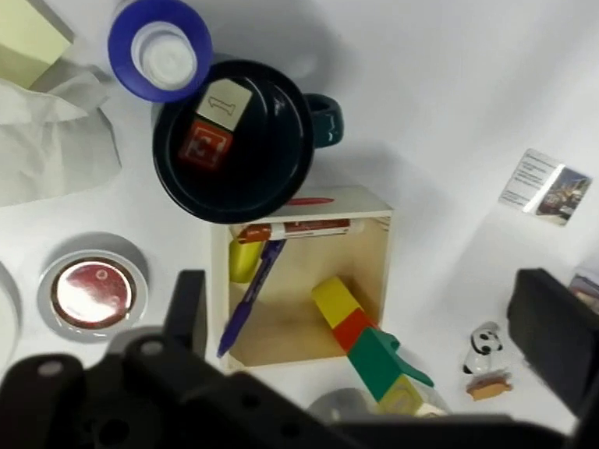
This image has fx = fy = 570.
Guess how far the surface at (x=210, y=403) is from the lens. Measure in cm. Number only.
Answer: 9.0
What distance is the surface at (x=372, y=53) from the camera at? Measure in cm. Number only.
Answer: 44.5
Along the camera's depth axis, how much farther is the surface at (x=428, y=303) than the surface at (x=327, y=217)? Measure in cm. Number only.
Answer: 13.7
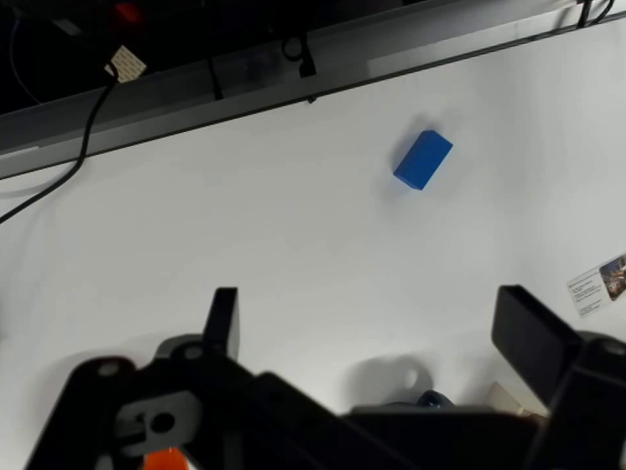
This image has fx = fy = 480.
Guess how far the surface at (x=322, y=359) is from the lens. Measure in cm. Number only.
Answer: 58.9
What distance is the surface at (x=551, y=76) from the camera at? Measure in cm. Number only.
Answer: 55.6
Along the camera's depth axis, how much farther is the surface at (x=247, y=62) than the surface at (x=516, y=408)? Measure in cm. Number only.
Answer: 24.2
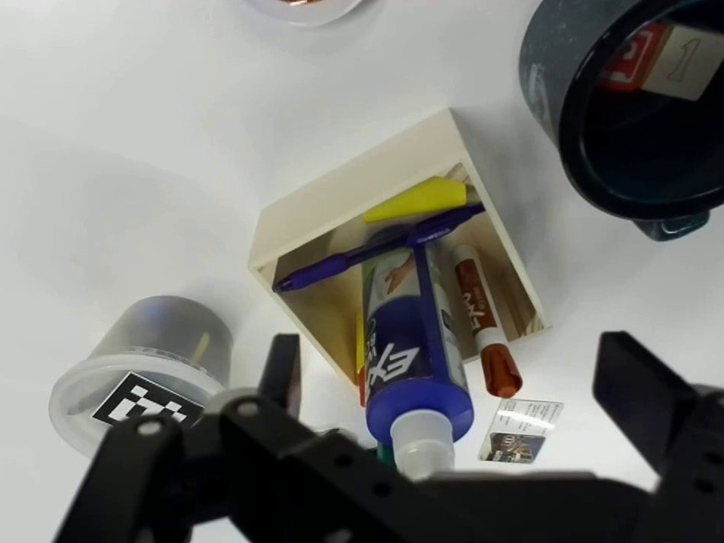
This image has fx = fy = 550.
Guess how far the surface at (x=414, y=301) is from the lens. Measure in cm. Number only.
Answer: 29.2
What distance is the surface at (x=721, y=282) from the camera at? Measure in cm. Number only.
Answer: 38.8
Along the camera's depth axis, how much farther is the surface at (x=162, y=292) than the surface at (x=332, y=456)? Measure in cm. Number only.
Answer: 29.4
